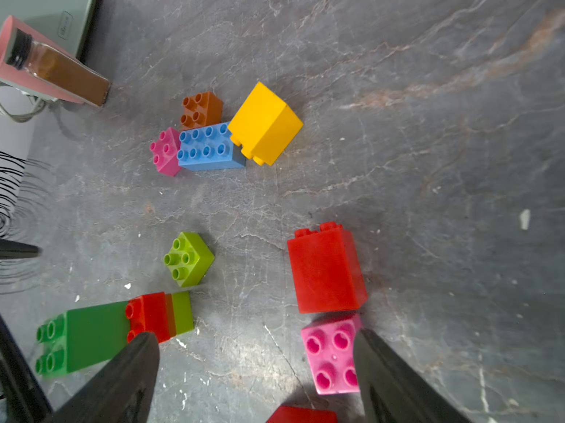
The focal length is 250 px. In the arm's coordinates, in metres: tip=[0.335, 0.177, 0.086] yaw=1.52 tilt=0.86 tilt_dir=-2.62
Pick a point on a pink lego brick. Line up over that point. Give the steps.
Pink lego brick: at (329, 337)
Spot straight below the gripper: (319, 312)
Offset right in the picture ≈ 0.010 m
Offset up in the picture ≈ -0.008 m
Picture right, in the arm's axes = (cos(yaw), sin(yaw)) = (cos(1.52), sin(1.52)) = (0.051, 0.999)
Picture up, in the arm's axes = (-sin(yaw), cos(yaw)) = (-0.999, 0.051)
Move = offset right · picture right + offset up · picture up = 0.010 · (0.051, 0.999) + (-0.008) · (-0.999, 0.051) = (0.009, 0.010) m
Goal = tip + move = (0.335, 0.177) + (0.009, 0.010) = (0.344, 0.187) m
Distance to move = √(0.009² + 0.010²) = 0.013 m
Lined up before moving (within 0.02 m)? 0.013 < 0.02, so yes
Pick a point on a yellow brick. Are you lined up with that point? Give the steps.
Yellow brick: at (265, 124)
Spot straight below the gripper: (319, 312)
Offset right in the picture ≈ -0.020 m
Offset up in the picture ≈ 0.113 m
Picture right, in the arm's axes = (cos(yaw), sin(yaw)) = (cos(1.52), sin(1.52)) = (0.051, 0.999)
Picture up, in the arm's axes = (-sin(yaw), cos(yaw)) = (-0.999, 0.051)
Move = offset right · picture right + offset up · picture up = -0.020 · (0.051, 0.999) + 0.113 · (-0.999, 0.051) = (-0.114, -0.014) m
Goal = tip + move = (0.335, 0.177) + (-0.114, -0.014) = (0.221, 0.163) m
Distance to move = √((-0.114)² + (-0.014)²) = 0.115 m
Lined up (within 0.02 m)? 0.115 ≥ 0.02, so no
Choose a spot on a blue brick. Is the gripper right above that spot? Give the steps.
Blue brick: at (207, 150)
Spot straight below the gripper: (319, 312)
Offset right in the picture ≈ -0.084 m
Offset up in the picture ≈ 0.115 m
Picture right, in the arm's axes = (cos(yaw), sin(yaw)) = (cos(1.52), sin(1.52)) = (0.051, 0.999)
Picture up, in the arm's axes = (-sin(yaw), cos(yaw)) = (-0.999, 0.051)
Move = offset right · picture right + offset up · picture up = -0.084 · (0.051, 0.999) + 0.115 · (-0.999, 0.051) = (-0.119, -0.078) m
Goal = tip + move = (0.335, 0.177) + (-0.119, -0.078) = (0.216, 0.099) m
Distance to move = √((-0.119)² + (-0.078)²) = 0.142 m
Lined up (within 0.02 m)? 0.142 ≥ 0.02, so no
